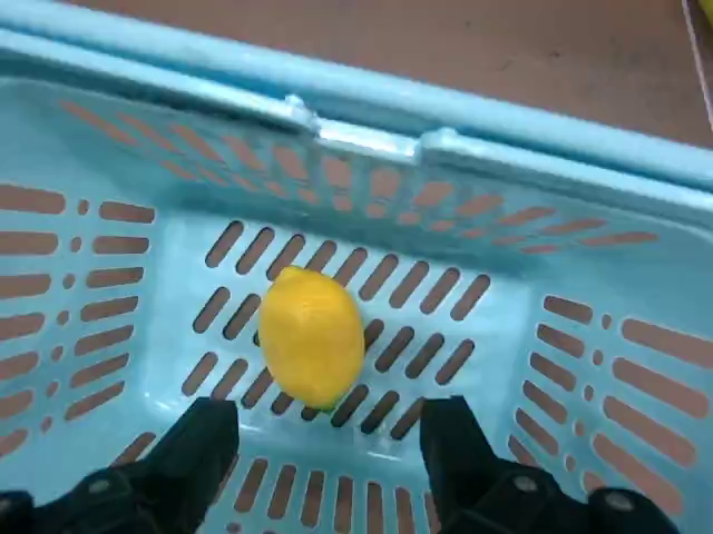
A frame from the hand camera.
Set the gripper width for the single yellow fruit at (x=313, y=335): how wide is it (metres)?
0.074 metres

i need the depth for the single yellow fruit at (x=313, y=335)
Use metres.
0.246 metres

